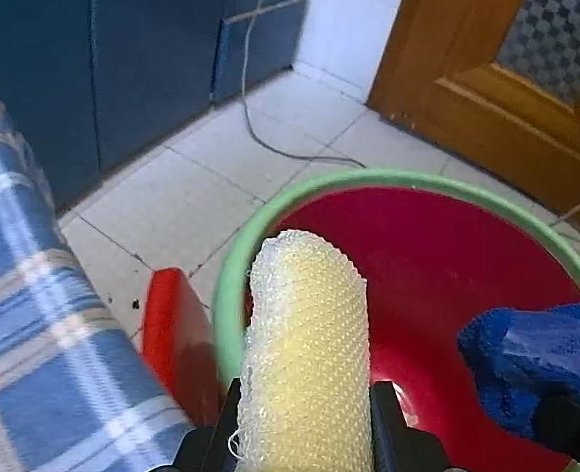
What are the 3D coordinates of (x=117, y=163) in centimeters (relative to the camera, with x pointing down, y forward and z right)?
(-17.2, 98.1, -39.6)

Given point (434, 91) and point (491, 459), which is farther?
point (434, 91)

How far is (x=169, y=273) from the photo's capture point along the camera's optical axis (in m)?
0.292

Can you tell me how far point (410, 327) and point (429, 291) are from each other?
0.058 meters

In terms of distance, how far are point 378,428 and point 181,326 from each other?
0.685 ft

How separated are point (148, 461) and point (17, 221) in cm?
13.3

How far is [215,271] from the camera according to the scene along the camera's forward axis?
0.883 metres

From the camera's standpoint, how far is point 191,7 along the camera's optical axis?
34.94 inches

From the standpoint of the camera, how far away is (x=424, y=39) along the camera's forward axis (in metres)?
1.110

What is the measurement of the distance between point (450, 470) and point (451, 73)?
1.241 m

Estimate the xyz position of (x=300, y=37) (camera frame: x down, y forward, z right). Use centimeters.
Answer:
(-64.5, 136.9, 2.7)

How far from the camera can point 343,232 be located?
1.079ft

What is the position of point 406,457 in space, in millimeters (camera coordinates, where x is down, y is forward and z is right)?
(45, 82, 23)

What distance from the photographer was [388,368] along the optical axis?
455mm

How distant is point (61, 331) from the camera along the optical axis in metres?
0.162

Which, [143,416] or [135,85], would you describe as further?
[135,85]

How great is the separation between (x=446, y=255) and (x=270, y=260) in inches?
10.44

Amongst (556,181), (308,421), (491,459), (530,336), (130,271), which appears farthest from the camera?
(556,181)

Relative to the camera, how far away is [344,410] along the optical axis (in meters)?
0.092

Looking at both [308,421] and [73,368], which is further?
[73,368]

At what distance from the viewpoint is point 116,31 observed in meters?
0.750

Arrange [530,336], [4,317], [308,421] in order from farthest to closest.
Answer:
[4,317], [530,336], [308,421]

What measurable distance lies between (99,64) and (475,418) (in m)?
0.825
